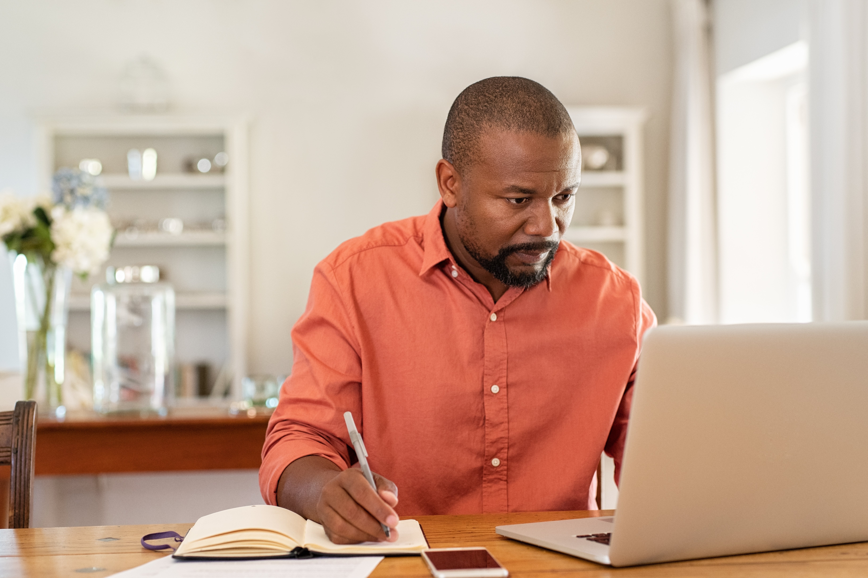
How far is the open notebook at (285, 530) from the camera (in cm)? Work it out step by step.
Edges: (186, 534), (421, 529)
Physical size ≈ 25.9 cm
Apparent size = √((421 − 186)² + (534 − 529)²) = 235 px
Focal length ≈ 810 px
Depth = focal length × physical size / apparent size = 810 × 25.9 / 235 = 89.3 cm
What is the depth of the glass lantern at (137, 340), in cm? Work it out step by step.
Edges: (133, 266), (132, 412)
Physical size ≈ 39.3 cm
Apparent size = √((133 − 132)² + (412 − 266)²) = 146 px
Depth = focal length × physical size / apparent size = 810 × 39.3 / 146 = 218.0 cm
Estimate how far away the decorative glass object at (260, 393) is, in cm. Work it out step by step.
Edges: (241, 382), (283, 382)
Physical size ≈ 11.6 cm
Apparent size = 283 − 241 = 42 px
Depth = focal length × physical size / apparent size = 810 × 11.6 / 42 = 223.7 cm
